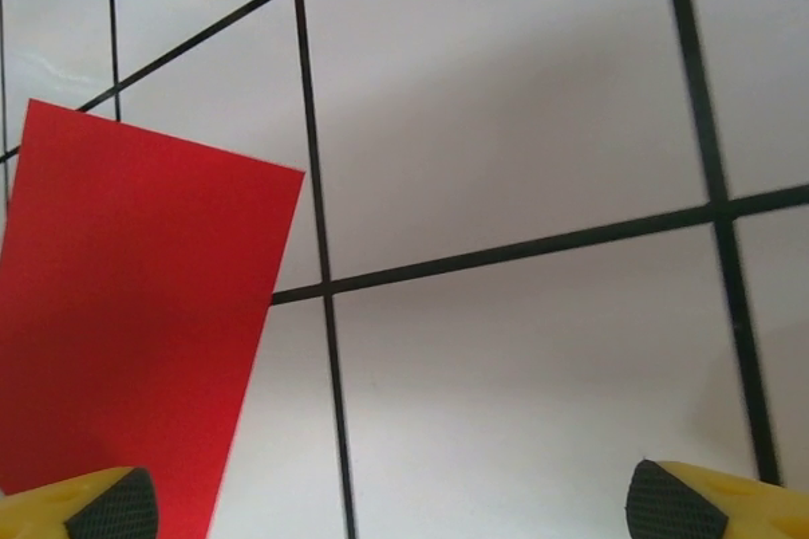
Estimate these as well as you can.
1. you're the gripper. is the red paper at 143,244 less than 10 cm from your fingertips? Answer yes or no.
no
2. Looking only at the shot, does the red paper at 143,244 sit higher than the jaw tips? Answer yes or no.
yes
